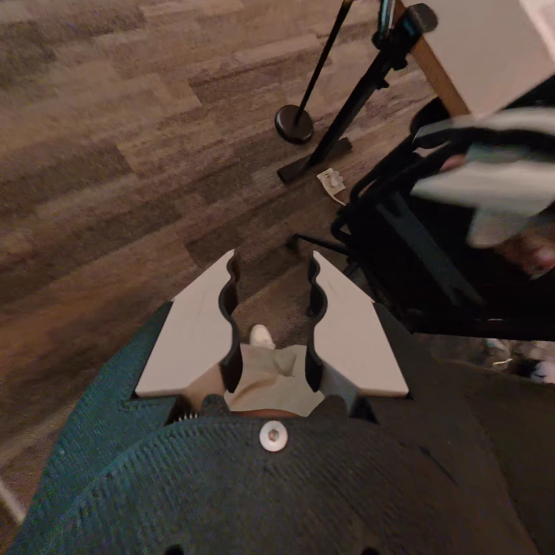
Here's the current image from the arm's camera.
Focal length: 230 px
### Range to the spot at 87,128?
Roughly 109.6 cm.

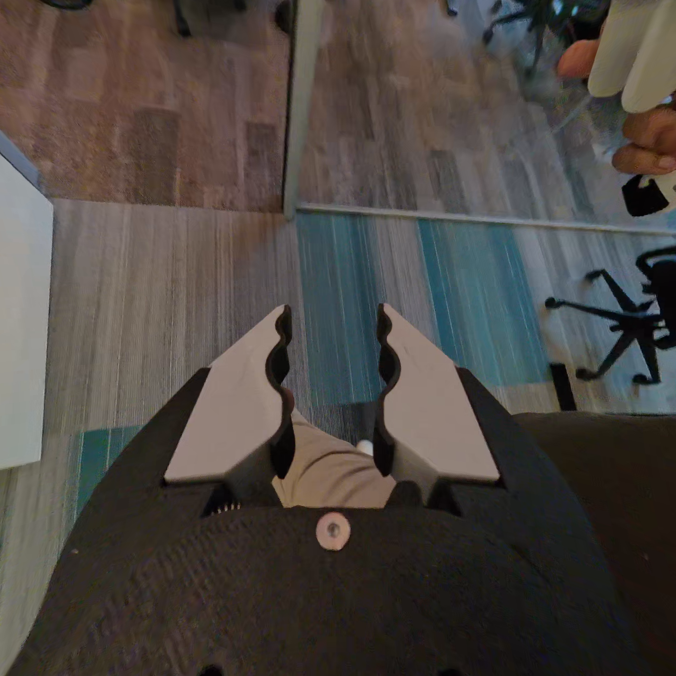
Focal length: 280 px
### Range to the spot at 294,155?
Roughly 97.2 cm.

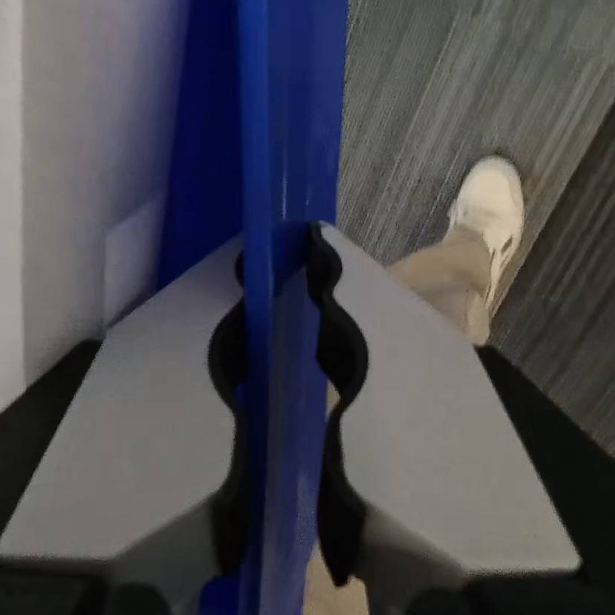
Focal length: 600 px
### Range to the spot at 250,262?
Roughly 10.2 cm.

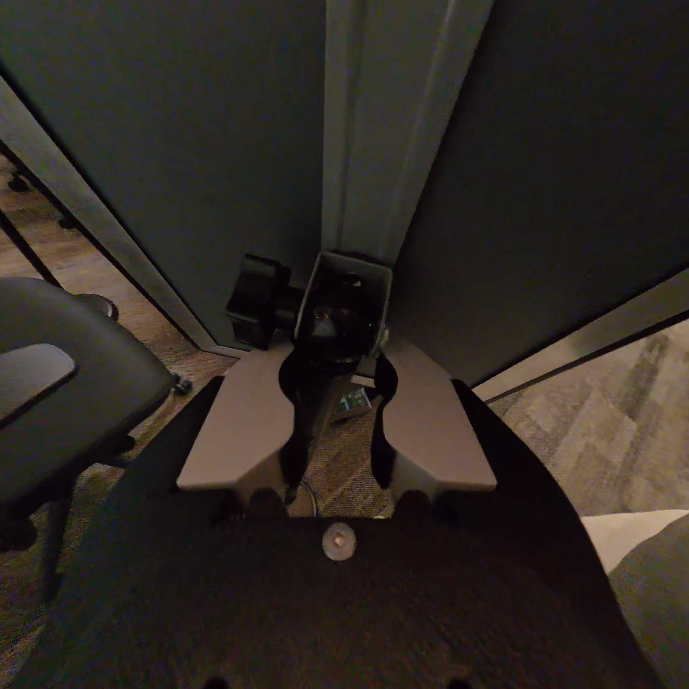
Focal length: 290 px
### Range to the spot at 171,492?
Roughly 6.1 cm.

